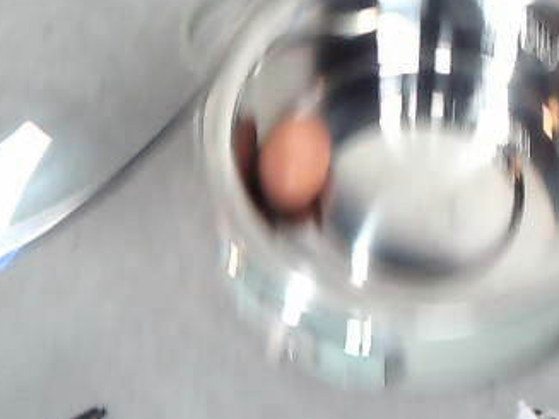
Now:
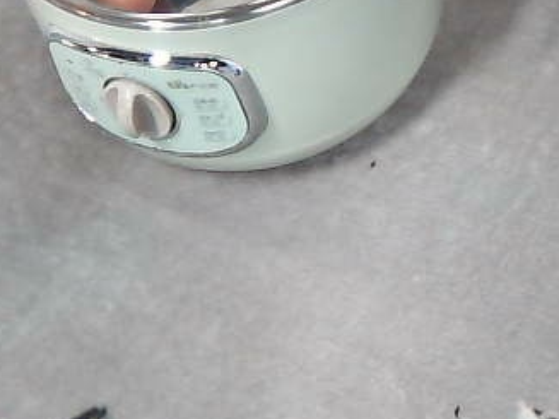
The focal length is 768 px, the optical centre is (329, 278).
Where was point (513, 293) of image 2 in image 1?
out of view
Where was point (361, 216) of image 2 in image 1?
out of view
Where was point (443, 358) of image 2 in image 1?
out of view
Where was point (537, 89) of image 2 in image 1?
out of view
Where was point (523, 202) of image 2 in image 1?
out of view
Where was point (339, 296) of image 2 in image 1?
out of view
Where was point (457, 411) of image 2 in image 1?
out of view
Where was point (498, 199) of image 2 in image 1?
out of view
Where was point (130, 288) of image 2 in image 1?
out of view
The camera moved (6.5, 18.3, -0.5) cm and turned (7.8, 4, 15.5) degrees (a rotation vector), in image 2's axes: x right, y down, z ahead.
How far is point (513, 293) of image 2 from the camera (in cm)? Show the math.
In image 1: out of view, so can't triangulate
Estimated depth ≈ 42.1 cm
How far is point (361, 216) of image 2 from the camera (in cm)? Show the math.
In image 1: out of view, so can't triangulate
Estimated depth ≈ 45.6 cm
